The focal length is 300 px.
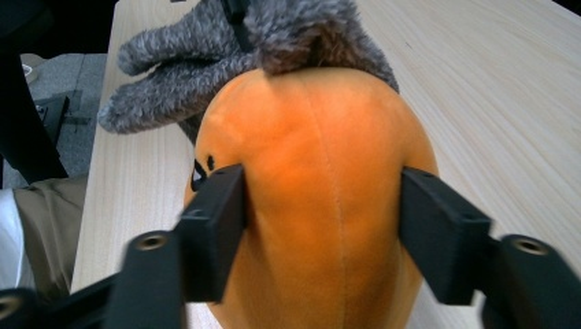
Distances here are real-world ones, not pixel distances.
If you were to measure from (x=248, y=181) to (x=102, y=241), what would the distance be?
17.2 centimetres

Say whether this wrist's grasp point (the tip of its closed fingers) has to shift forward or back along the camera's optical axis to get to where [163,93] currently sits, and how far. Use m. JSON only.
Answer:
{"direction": "forward", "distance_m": 0.022}

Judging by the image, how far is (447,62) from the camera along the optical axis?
1.091ft

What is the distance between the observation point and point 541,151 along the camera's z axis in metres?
0.253

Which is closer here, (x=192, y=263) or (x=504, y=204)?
(x=192, y=263)

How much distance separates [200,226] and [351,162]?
4.3 centimetres

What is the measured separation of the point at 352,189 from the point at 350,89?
0.099ft

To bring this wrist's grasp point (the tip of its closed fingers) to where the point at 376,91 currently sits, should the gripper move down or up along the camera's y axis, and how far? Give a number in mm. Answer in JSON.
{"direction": "up", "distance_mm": 29}

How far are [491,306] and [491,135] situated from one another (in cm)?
24.7

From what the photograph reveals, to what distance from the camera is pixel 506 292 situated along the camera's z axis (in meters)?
0.059

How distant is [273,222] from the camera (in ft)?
0.275

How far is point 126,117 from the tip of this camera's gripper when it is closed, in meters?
0.094

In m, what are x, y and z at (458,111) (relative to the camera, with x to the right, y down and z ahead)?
(0.160, -0.050, 0.283)

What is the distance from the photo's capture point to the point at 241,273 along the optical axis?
0.311 feet

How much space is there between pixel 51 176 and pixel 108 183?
1.112 ft

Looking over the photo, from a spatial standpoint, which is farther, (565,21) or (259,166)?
(565,21)

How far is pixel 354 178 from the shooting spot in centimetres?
8.2

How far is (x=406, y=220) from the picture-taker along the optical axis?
0.288 feet

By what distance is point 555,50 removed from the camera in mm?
348

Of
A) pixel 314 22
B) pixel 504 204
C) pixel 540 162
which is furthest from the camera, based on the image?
pixel 540 162

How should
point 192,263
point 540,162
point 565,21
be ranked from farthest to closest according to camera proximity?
point 565,21, point 540,162, point 192,263

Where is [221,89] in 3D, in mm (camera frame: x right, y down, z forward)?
(-29, -31, 125)

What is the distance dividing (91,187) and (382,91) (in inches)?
9.24

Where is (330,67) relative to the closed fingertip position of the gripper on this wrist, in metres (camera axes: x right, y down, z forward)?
(0.007, -0.044, 0.002)

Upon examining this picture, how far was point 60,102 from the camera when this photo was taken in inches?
49.87

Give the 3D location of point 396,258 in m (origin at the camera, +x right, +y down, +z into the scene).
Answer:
(0.032, 0.028, 0.089)

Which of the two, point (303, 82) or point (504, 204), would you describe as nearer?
point (303, 82)
